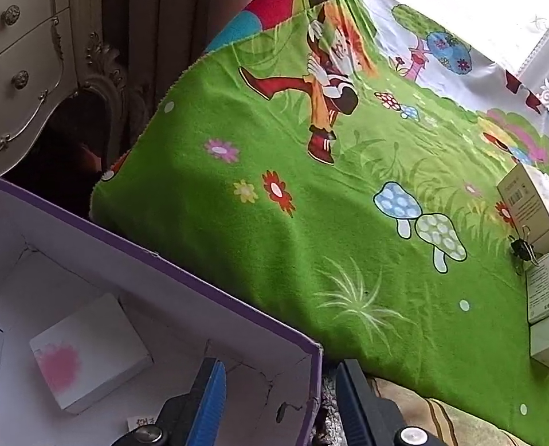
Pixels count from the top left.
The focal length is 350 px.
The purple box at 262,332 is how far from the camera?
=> 0.215 m
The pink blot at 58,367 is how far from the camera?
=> 0.222 m
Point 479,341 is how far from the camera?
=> 0.241 m
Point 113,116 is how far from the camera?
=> 0.669 m
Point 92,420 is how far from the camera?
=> 0.231 m
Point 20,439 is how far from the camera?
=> 0.202 m
